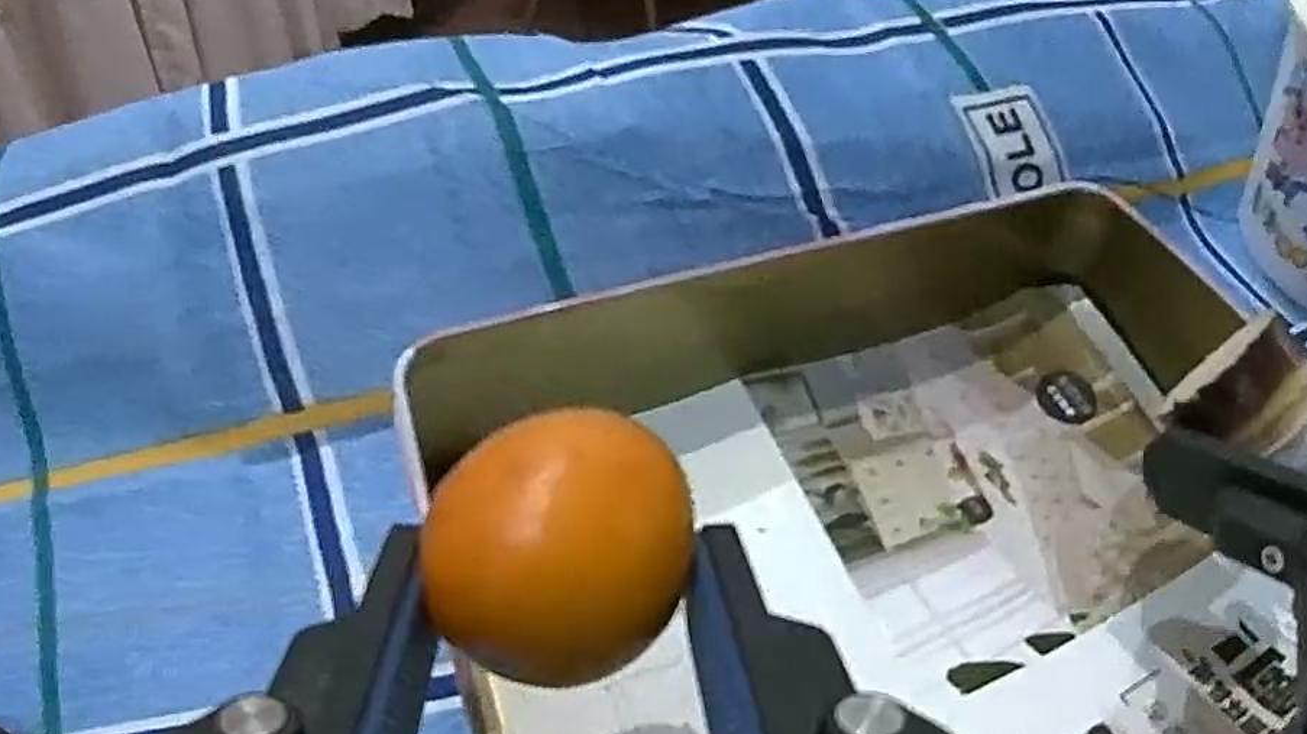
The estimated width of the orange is 3.4 centimetres.
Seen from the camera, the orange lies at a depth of 9.8 centimetres.
